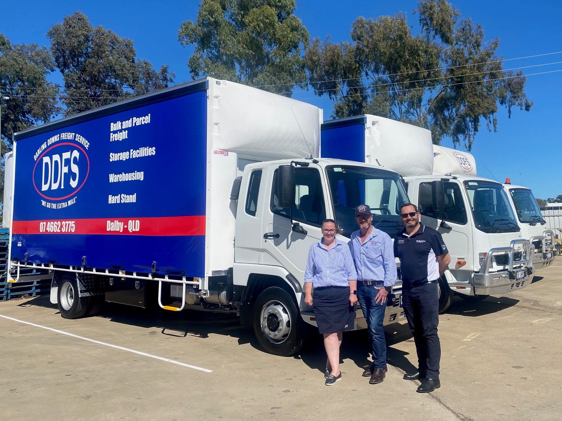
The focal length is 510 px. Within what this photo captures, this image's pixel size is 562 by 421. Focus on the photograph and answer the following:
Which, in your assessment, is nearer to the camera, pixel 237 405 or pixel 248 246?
pixel 237 405

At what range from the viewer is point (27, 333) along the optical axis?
28.3 feet

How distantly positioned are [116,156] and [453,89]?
21056 millimetres

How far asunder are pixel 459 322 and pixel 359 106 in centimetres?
1884

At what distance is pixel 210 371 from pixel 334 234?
2280 millimetres

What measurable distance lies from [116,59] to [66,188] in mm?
25006

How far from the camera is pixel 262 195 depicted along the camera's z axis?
659 centimetres

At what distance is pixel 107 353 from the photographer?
7123 mm

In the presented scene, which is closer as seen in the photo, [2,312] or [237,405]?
[237,405]

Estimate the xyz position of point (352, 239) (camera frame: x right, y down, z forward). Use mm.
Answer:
(802, 323, 5677)

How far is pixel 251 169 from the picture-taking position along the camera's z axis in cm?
679

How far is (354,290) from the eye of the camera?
5434 millimetres

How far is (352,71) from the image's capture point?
25926mm

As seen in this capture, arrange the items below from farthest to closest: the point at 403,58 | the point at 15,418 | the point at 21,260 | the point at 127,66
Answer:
the point at 127,66, the point at 403,58, the point at 21,260, the point at 15,418

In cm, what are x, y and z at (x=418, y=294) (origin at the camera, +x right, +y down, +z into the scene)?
(142, 86, 524)

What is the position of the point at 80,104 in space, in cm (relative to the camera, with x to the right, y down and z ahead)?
(-1231, -650, 3124)

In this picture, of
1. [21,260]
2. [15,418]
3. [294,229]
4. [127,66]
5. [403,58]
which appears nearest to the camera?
[15,418]

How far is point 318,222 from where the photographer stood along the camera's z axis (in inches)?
239

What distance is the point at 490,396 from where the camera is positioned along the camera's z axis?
5018 mm

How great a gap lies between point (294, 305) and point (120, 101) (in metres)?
4.33

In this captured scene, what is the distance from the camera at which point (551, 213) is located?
81.4ft

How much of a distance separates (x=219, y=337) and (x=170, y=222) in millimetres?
2027

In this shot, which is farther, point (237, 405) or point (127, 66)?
point (127, 66)
